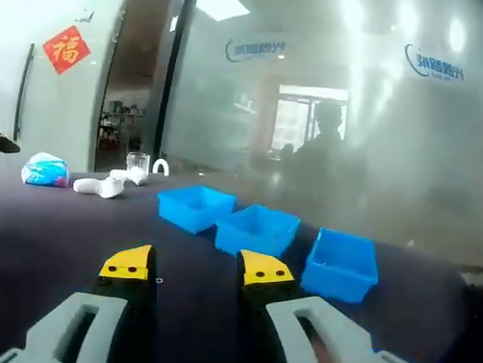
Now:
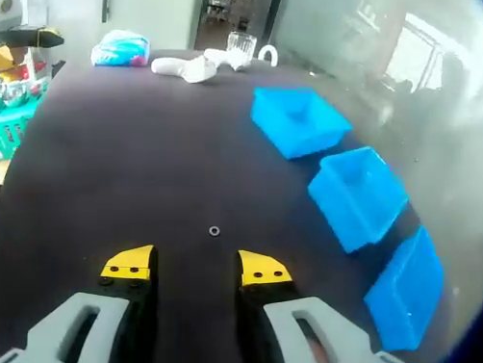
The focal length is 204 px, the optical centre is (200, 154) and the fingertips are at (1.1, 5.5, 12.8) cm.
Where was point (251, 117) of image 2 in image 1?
[160, 215]
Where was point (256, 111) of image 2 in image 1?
[162, 209]
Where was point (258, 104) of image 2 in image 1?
[162, 203]
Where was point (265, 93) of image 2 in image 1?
[166, 194]
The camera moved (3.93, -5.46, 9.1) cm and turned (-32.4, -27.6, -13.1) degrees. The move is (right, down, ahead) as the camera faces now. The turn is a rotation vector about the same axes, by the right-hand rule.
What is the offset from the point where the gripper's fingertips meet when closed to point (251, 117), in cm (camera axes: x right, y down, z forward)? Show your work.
In image 1: (160, 215)
Lens distortion: too large to triangulate
Estimated depth: about 33.9 cm
Right of the camera: about 8.7 cm
Down from the camera: about -6.3 cm
Offset = (right, down, depth) - fingertips = (8.7, -6.3, 33.9) - (1.1, 5.5, 12.8) = (7.6, -11.8, 21.1) cm
If I closed now, would that point be between the fingertips? no
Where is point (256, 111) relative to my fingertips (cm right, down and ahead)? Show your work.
In image 1: (162, 209)
Lens distortion: too large to triangulate
Estimated depth: about 32.2 cm
Right of the camera: about 9.2 cm
Down from the camera: about -7.1 cm
Offset = (right, down, depth) - fingertips = (9.2, -7.1, 32.2) - (1.1, 5.5, 12.8) = (8.1, -12.6, 19.4) cm
If I closed now, would that point be between the fingertips? no
